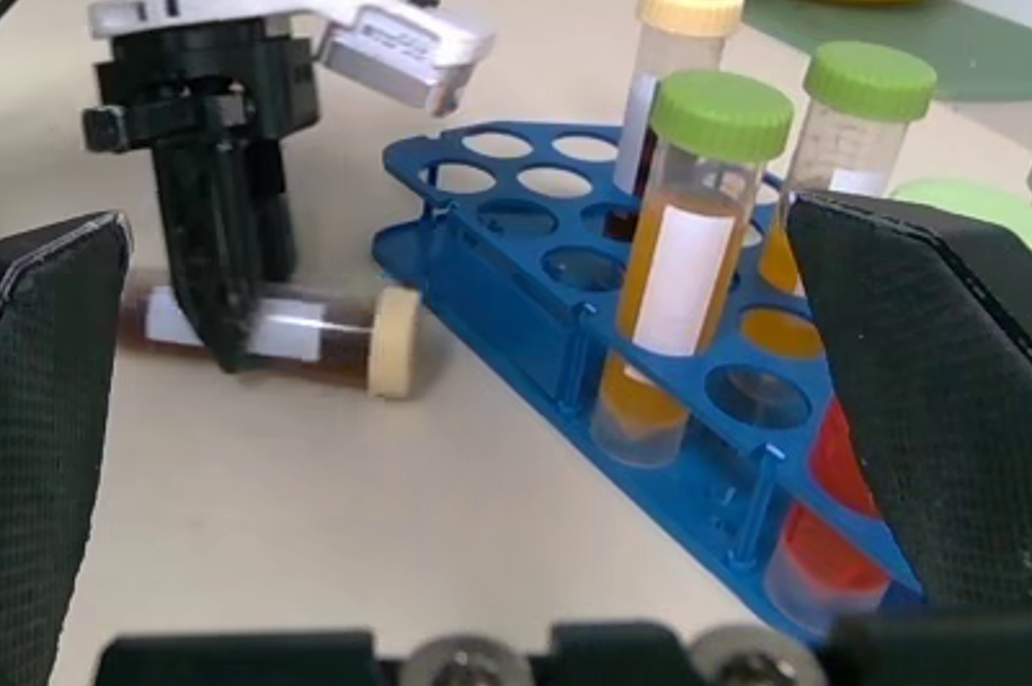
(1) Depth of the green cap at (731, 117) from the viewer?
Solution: The green cap at (731, 117) lies at roughly 261 mm from the camera.
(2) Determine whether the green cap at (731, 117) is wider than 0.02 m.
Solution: Yep
